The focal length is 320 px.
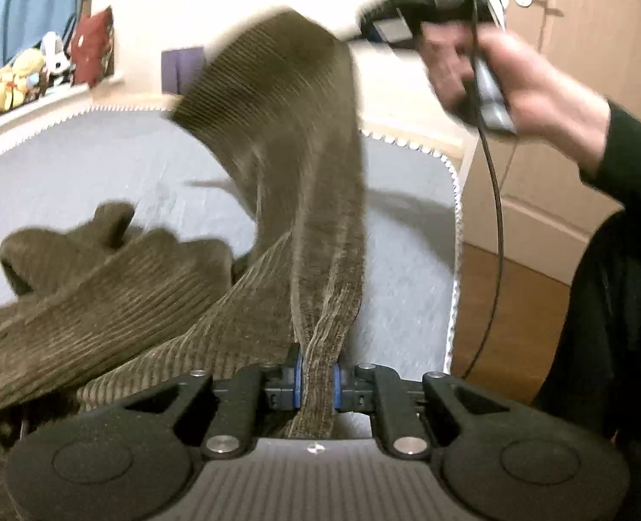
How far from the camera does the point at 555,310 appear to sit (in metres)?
1.039

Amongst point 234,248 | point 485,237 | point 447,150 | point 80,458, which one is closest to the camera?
point 80,458

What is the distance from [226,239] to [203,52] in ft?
4.142

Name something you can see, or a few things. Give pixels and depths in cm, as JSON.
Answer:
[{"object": "grey mattress", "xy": [88, 176], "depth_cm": 52.1}]

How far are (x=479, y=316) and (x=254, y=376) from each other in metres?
1.050

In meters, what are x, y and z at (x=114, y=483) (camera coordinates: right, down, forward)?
(-0.038, 0.040, 0.038)

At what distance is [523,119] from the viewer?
20.6 centimetres

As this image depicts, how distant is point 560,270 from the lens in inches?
43.95

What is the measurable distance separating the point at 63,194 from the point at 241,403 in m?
0.634

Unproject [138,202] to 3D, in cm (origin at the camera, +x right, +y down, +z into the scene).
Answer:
(-28.8, -9.5, 44.2)

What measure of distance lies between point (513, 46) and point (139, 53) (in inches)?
67.04

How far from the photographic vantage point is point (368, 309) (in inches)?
12.16

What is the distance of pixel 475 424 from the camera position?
0.062m

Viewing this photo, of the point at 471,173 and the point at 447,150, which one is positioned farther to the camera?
the point at 471,173

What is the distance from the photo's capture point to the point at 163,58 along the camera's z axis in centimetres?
107.2

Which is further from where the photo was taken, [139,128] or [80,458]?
[139,128]

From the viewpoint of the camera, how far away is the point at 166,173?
20.79 inches

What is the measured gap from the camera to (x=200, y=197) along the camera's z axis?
1.518ft
